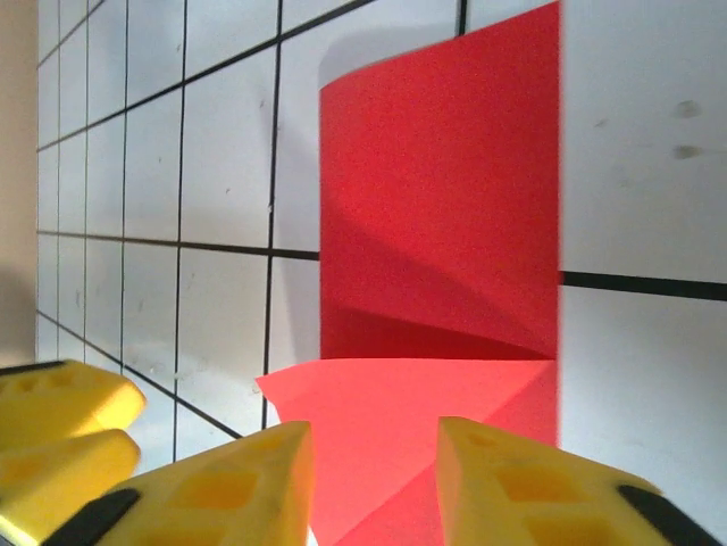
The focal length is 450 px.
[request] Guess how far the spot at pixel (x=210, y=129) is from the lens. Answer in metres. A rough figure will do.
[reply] 0.25 metres.
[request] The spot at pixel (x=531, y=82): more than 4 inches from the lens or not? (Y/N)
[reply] Y
